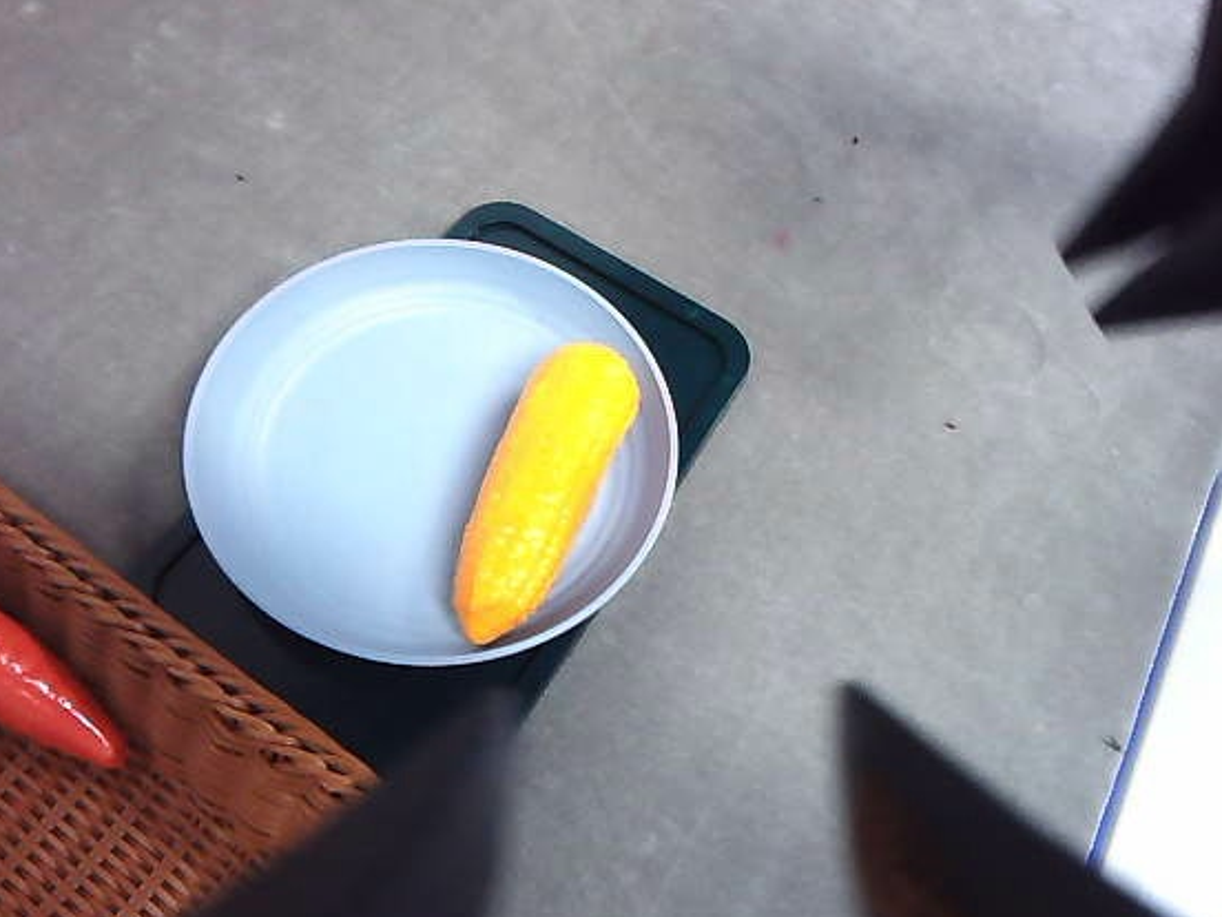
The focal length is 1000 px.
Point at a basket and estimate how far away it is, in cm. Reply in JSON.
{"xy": [109, 825], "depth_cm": 36.2}
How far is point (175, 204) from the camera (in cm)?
49.6
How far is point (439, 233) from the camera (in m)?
0.512
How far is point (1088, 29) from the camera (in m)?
0.659
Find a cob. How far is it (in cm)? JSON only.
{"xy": [545, 486], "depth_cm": 42.4}
